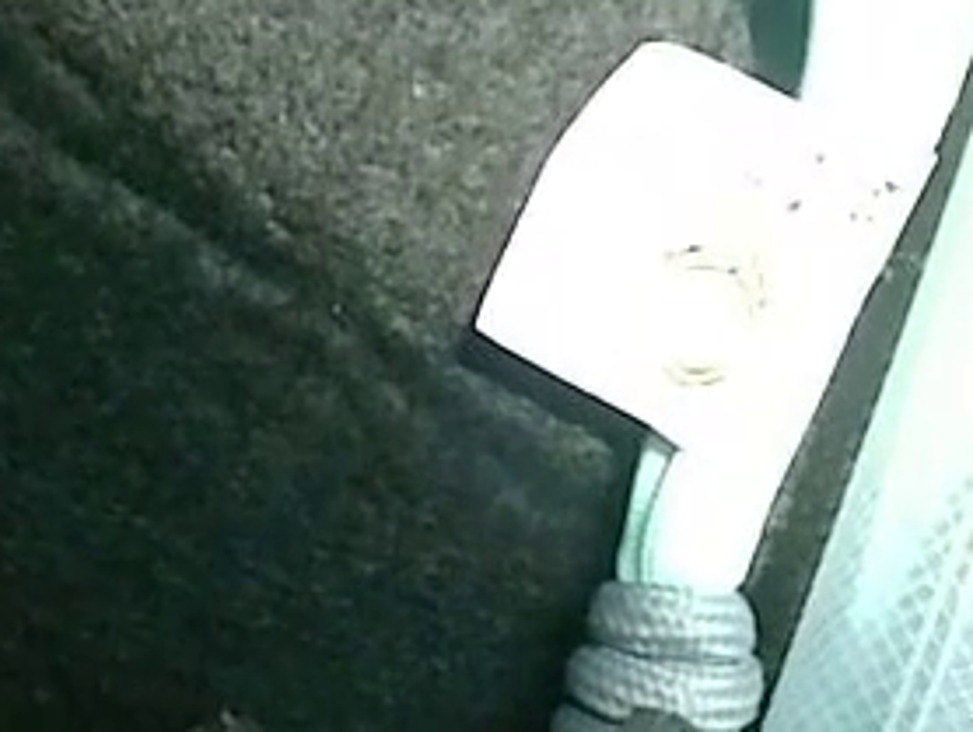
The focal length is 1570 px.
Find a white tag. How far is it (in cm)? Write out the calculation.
Location: (701, 239)
Edge pixels: (621, 406), (774, 91)
Apparent span = √((774 − 621)² + (406 − 91)²) = 350 px
Physical span ≈ 3.0 cm
Depth = focal length × physical span / apparent span = 1570 × 3.0 / 350 = 13.5 cm
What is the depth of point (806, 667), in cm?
15.1
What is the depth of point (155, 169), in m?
0.141
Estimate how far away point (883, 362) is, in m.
0.147
